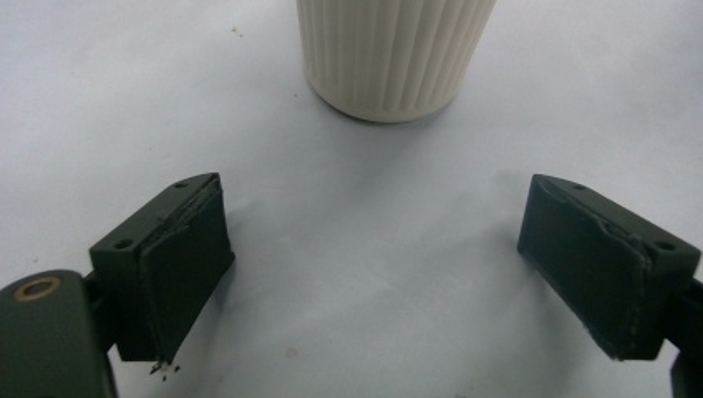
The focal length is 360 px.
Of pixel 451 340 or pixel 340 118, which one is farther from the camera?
pixel 340 118

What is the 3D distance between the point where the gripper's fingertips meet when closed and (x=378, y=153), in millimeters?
17

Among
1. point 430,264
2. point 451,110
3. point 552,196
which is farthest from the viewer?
point 451,110

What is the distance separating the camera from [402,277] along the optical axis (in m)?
0.10

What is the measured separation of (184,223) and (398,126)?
7.3 centimetres

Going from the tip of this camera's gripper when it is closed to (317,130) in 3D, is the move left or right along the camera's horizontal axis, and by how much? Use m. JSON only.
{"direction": "left", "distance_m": 0.021}

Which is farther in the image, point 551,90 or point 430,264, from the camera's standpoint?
point 551,90

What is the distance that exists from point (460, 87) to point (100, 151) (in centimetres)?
12.1

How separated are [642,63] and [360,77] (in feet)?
0.36

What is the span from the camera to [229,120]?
0.12 metres

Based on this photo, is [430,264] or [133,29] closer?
[430,264]

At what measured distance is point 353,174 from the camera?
0.11 metres

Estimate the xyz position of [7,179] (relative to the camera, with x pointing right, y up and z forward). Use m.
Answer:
(-0.105, 0.006, 0.109)

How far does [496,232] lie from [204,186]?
0.08 meters

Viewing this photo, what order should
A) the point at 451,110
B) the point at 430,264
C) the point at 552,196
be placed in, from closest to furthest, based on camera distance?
the point at 552,196 < the point at 430,264 < the point at 451,110

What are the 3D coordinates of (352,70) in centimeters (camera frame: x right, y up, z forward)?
(0.0, 3.6, 10.1)

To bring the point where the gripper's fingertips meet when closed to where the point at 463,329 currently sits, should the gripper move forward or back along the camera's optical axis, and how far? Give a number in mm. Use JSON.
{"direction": "back", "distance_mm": 18}

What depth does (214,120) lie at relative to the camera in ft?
0.39

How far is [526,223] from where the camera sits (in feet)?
0.30

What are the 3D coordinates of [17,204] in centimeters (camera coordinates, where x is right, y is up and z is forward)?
(-9.9, -0.2, 10.5)

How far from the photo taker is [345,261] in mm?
100

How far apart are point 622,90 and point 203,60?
15.0cm

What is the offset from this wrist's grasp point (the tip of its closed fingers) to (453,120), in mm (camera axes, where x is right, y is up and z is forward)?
(24, 28, 9)

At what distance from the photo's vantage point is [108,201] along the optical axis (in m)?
0.11

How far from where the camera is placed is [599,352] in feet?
0.30

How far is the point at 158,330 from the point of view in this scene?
64 millimetres
